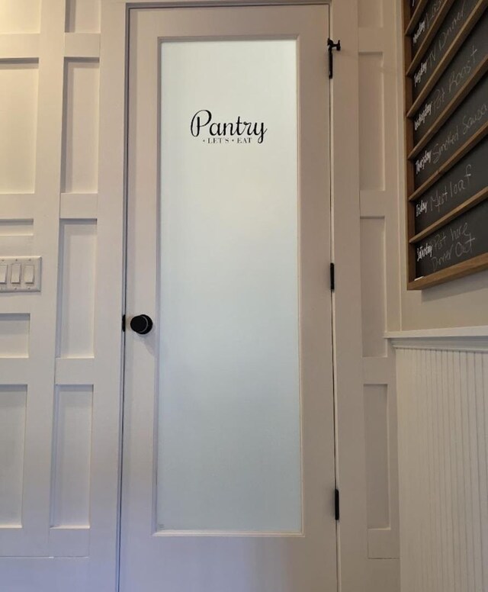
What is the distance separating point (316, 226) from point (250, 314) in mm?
396

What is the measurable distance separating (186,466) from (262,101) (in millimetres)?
1357

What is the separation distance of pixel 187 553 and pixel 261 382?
2.08 feet

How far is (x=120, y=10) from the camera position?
1651mm

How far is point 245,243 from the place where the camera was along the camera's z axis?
1636 millimetres

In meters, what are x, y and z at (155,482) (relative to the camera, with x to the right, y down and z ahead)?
(-0.31, 0.65, 1.57)

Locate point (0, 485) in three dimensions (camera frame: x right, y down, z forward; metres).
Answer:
(-0.85, 0.66, 1.57)

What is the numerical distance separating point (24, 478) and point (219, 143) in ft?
4.52

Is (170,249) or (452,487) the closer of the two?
(452,487)

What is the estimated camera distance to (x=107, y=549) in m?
1.52

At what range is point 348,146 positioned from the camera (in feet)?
5.26

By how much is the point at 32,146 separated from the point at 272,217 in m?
0.92

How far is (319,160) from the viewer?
63.9 inches

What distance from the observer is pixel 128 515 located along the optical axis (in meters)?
1.55

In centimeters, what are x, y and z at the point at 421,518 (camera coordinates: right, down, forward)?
(53, 66, 133)

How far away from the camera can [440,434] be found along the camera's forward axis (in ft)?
3.94

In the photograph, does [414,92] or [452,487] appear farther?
[414,92]

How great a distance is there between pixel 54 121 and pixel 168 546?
1.57 meters

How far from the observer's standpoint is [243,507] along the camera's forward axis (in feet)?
5.16

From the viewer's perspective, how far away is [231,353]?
161 cm
